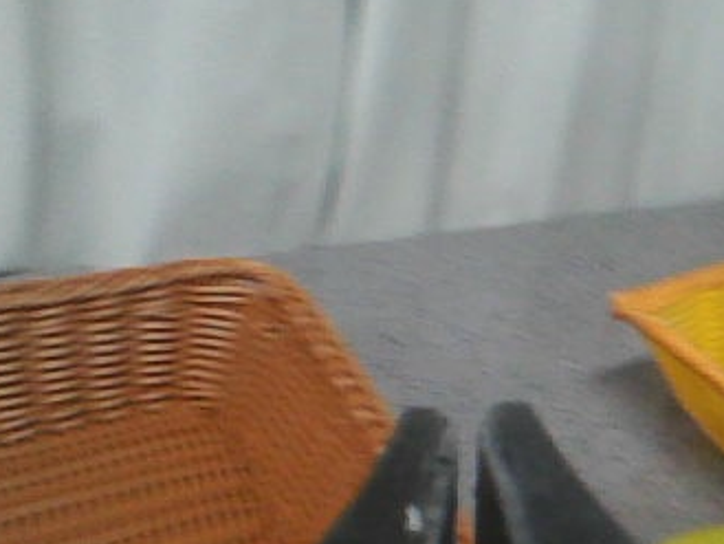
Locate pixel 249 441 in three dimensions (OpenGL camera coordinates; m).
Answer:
(-0.047, -0.071, -0.467)

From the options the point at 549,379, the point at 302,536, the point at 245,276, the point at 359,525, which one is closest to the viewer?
the point at 359,525

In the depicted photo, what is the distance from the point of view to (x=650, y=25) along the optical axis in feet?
2.27

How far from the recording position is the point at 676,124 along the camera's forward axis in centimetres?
74.6

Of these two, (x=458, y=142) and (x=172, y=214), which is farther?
(x=458, y=142)

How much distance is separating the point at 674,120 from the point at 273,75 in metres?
0.31

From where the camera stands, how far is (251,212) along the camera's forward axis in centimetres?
62.8

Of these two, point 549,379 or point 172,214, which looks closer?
point 549,379

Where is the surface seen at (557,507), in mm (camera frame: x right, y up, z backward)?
(16, -19, -87)

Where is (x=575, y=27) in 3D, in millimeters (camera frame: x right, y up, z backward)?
(132, 152, -660)

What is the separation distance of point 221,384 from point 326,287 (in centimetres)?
14.1

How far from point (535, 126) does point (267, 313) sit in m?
0.29

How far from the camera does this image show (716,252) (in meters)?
0.71

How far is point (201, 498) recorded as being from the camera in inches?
17.50

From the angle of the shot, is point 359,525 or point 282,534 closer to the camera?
point 359,525

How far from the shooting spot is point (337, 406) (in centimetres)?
42.4

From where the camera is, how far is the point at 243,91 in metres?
0.57

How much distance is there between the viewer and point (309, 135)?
61.1cm

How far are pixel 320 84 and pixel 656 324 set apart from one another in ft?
0.76

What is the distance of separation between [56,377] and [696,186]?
0.50 m

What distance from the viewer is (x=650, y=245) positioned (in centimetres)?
71.3

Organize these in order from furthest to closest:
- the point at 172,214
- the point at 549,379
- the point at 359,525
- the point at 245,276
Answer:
the point at 172,214
the point at 549,379
the point at 245,276
the point at 359,525

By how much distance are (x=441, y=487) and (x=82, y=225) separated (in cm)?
55.3
